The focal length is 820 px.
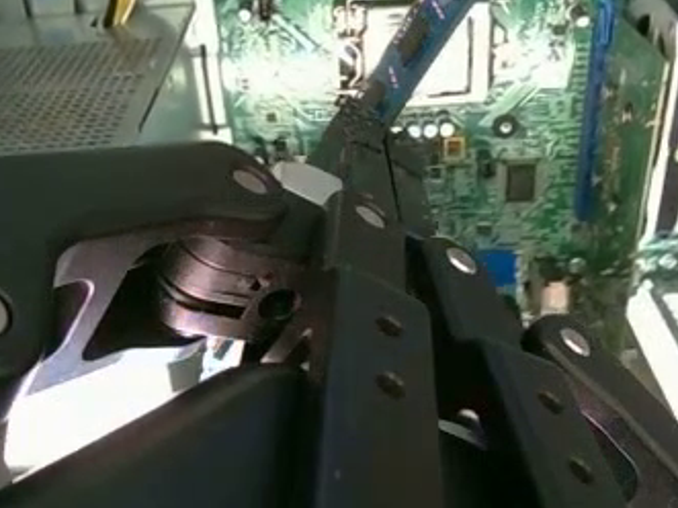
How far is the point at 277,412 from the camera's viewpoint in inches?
3.23

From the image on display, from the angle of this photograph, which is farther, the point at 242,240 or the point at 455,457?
the point at 242,240

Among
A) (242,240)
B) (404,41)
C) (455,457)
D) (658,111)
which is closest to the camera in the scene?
(455,457)

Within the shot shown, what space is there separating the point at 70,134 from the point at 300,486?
0.635 feet

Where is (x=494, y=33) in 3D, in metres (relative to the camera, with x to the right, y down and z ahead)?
(0.065, -0.092, 0.337)

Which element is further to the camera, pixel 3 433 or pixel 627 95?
pixel 627 95

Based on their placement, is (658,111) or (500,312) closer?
(500,312)

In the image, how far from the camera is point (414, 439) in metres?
0.079

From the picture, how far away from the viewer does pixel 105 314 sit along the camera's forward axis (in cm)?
10.3

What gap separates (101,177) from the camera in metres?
0.098

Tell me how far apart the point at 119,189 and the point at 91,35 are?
0.243m

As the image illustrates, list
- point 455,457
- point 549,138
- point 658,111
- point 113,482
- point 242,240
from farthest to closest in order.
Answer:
point 549,138 → point 658,111 → point 242,240 → point 455,457 → point 113,482

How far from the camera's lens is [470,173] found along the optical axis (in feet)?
1.238

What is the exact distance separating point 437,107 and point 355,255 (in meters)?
0.257

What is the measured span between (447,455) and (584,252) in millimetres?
314

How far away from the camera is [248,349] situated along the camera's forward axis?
4.46 inches

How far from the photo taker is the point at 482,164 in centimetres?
37.5

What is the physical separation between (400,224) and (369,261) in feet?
0.072

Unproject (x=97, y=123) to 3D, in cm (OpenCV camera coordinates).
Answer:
(-7.4, -4.0, 24.5)

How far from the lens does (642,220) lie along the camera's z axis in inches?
12.18

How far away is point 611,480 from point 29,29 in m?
0.309

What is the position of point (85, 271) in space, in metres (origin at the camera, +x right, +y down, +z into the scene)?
(-0.029, 0.002, 0.092)

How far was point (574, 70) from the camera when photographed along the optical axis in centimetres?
34.9
